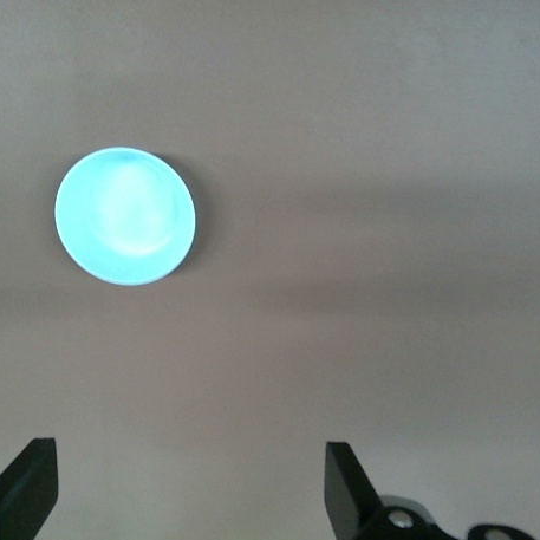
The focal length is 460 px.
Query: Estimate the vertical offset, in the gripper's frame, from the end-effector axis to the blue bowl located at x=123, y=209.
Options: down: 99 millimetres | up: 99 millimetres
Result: up: 99 millimetres
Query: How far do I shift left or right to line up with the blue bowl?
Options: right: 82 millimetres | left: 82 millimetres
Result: left: 82 millimetres
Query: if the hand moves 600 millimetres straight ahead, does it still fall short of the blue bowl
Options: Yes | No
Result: No
